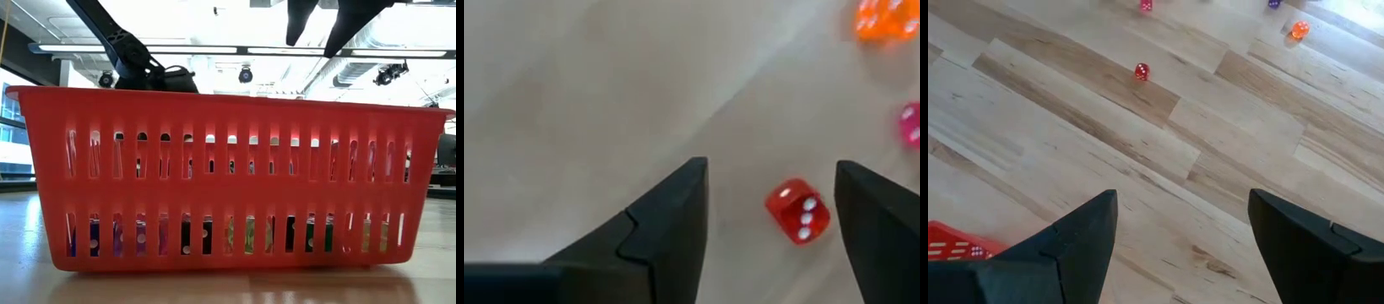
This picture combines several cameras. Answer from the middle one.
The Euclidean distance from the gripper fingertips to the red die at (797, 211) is 1.7 centimetres.
